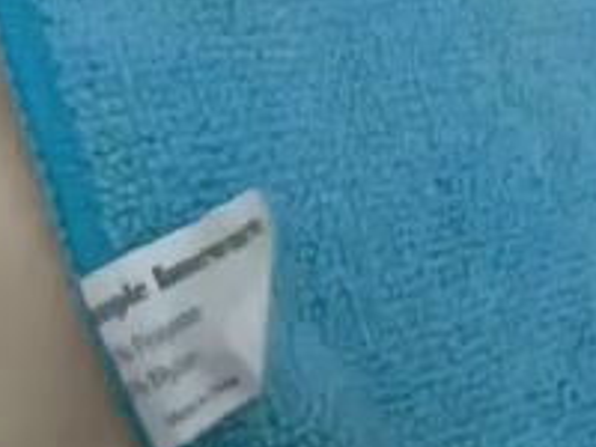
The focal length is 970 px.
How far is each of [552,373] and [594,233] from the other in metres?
0.022

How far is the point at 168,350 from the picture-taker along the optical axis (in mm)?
104

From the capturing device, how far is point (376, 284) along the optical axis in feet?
0.387

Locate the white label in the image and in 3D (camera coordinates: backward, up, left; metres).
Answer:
[183,326], at (-0.106, -0.011, 0.013)

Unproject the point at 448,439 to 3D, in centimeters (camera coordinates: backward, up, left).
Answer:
(-11.5, -2.6, -1.8)

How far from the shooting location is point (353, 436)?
111mm

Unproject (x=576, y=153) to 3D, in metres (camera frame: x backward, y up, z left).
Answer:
(-0.136, 0.009, -0.039)

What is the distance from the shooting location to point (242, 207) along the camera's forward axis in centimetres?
11.4

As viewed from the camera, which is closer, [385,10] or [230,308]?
[230,308]

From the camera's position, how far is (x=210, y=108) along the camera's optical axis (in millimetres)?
117

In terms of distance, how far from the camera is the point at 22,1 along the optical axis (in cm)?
11.1

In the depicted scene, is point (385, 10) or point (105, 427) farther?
point (385, 10)

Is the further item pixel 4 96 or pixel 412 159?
pixel 412 159

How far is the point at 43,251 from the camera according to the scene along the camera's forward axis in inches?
3.98

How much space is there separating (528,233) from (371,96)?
0.028 m

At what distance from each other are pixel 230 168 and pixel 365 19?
0.097 feet

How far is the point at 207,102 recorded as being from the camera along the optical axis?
0.383 ft
